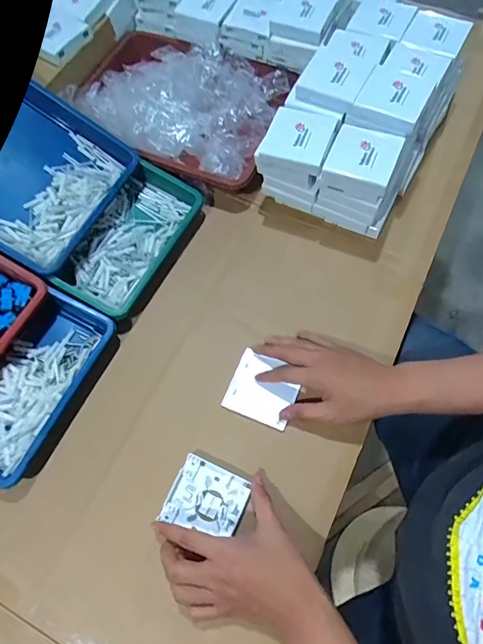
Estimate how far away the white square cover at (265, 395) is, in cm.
55.9
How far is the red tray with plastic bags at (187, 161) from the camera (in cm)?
71.8
